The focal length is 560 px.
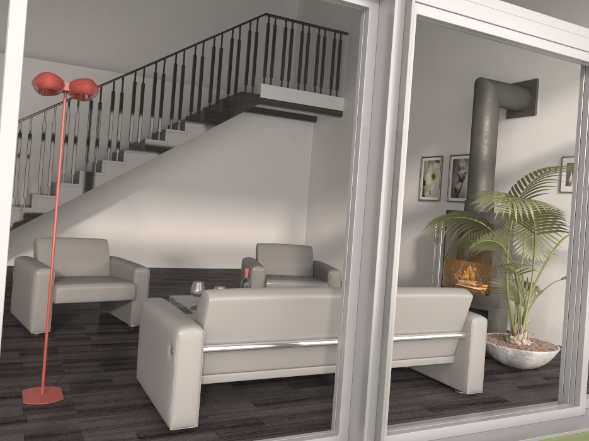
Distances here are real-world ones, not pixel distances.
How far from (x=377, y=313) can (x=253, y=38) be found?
8847mm

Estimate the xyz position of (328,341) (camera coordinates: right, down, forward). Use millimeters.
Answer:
(194, 691, 3210)

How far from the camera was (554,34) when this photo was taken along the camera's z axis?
3.16 metres

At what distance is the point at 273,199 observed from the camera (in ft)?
32.3

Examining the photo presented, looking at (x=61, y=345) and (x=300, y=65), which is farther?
(x=300, y=65)

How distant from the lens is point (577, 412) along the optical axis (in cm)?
343

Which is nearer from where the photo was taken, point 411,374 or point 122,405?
point 122,405

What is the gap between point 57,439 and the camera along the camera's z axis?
2.66 metres

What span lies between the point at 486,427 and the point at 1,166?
270 centimetres

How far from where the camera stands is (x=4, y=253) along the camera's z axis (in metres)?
1.97

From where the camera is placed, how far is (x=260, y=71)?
1065 cm

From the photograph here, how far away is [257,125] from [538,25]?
6851 mm

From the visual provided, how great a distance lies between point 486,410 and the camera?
3479mm

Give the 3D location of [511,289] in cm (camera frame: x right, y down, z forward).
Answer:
(177, 56, 458)

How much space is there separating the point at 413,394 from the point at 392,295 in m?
1.31

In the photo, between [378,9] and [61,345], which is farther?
[61,345]

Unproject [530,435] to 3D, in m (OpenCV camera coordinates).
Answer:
(1.28, 1.17, 3.08)

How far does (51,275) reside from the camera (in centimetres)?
315

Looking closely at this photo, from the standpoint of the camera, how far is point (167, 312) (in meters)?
3.07

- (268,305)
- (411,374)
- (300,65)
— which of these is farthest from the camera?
(300,65)

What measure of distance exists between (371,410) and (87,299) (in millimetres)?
2738

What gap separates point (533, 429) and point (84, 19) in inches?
352

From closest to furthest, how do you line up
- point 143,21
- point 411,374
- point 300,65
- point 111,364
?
point 111,364, point 411,374, point 300,65, point 143,21
